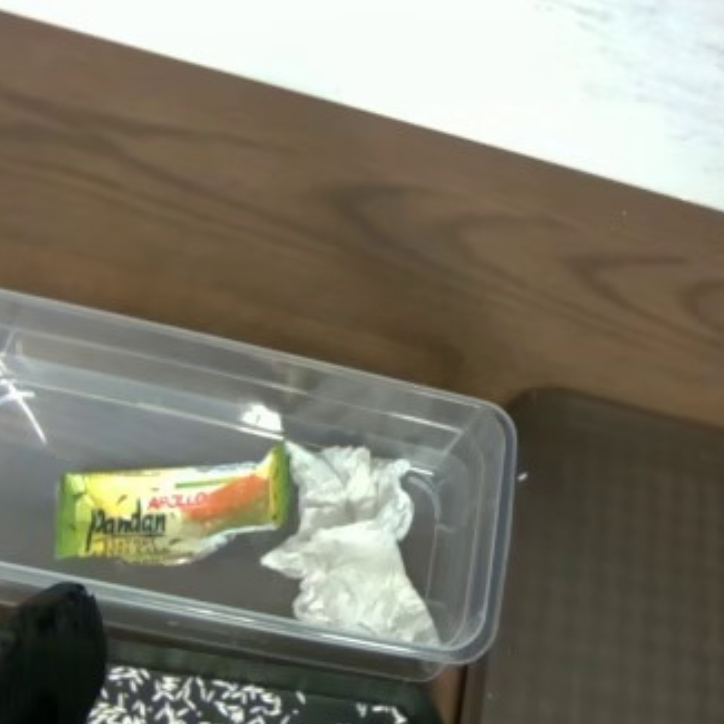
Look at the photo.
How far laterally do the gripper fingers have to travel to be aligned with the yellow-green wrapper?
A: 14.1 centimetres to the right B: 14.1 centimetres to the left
B

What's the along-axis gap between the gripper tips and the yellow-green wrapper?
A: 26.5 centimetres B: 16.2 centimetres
A

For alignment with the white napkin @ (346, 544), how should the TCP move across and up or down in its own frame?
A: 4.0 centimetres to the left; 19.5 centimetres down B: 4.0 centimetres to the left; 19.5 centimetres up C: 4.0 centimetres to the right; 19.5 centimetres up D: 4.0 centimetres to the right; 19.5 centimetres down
A

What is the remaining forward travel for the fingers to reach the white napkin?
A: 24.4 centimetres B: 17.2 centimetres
A

